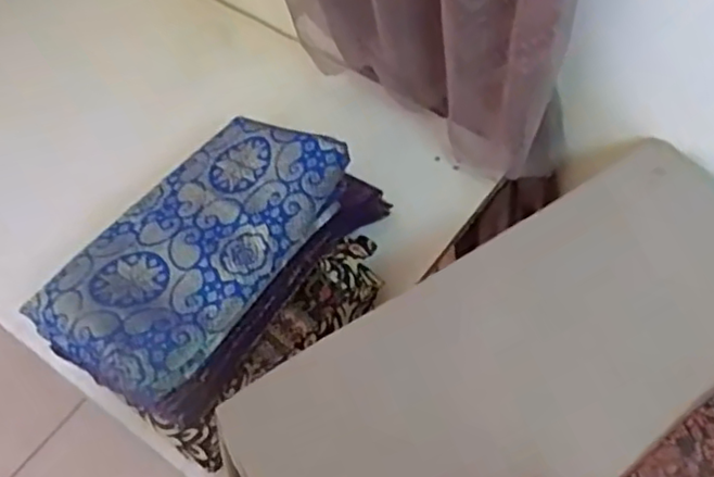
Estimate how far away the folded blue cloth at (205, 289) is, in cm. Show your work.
Opposite edges: (91, 376), (341, 141)
Physical span: about 34.0 cm
Apparent span = sqrt((341 - 91)^2 + (376 - 141)^2) = 343 px
Focal length: about 690 px
Depth = focal length * physical span / apparent span = 690 * 34.0 / 343 = 68.4 cm
